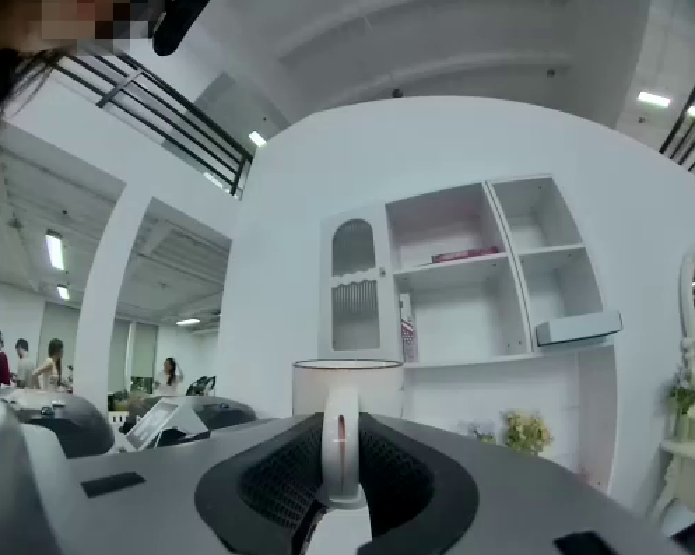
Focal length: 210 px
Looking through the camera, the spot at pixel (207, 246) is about 85.3 inches away.
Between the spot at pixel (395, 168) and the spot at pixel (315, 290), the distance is 34.2 inches.
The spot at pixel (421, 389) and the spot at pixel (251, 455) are 34.7 inches apart.
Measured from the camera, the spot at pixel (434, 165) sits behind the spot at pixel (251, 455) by 41.1 inches.
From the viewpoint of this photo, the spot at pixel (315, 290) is 45.8 inches away.
